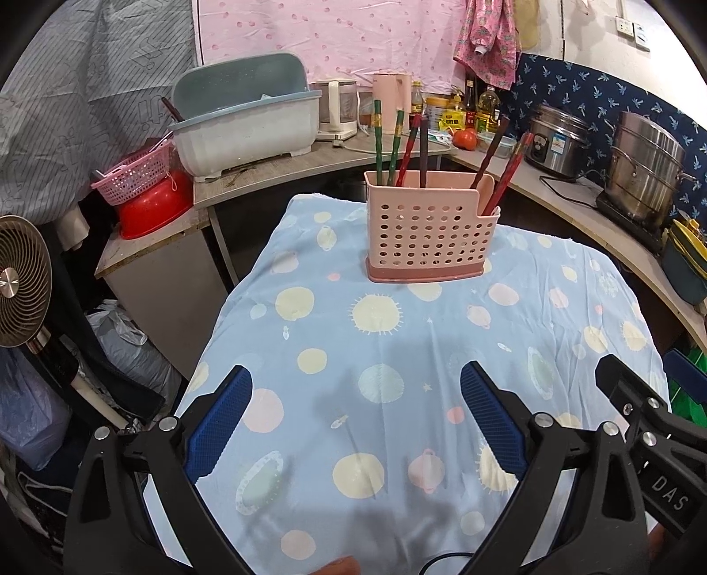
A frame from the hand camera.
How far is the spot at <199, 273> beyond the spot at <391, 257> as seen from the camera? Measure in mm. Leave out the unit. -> 284
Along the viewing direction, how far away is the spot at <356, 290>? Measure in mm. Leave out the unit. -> 374
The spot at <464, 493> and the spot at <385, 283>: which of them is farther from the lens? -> spot at <385, 283>
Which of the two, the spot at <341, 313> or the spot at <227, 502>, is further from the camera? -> spot at <341, 313>
